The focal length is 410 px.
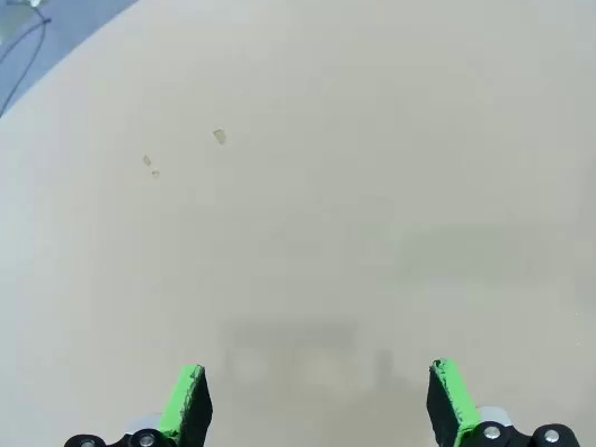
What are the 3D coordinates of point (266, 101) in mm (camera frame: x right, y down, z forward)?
(-23, -86, 280)

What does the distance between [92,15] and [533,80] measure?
1783mm

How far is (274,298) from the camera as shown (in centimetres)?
25.0

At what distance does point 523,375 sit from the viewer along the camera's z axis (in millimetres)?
222

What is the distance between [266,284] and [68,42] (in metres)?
1.73

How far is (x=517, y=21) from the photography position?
0.28 metres

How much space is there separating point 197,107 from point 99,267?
0.14 meters

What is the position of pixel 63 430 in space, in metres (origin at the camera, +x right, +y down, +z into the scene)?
(-0.179, 0.153, 0.245)

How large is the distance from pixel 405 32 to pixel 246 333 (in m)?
0.25

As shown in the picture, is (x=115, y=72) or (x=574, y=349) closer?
(x=574, y=349)

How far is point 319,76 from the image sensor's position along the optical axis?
28.1 centimetres

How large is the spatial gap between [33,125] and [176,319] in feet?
0.73

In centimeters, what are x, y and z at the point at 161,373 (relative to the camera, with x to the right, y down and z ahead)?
(-9.1, 9.7, 24.7)

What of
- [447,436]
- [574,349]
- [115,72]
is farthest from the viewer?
[115,72]

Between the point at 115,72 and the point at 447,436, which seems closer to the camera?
the point at 447,436

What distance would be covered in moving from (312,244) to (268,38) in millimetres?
163

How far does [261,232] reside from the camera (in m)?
0.26

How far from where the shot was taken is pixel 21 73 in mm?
1437

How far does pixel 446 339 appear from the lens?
0.23 m

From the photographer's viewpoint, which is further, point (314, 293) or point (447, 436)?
point (314, 293)

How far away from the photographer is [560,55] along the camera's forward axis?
267 mm

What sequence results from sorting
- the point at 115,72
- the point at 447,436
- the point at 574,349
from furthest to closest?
the point at 115,72 > the point at 574,349 > the point at 447,436

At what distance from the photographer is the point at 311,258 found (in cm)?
25.3
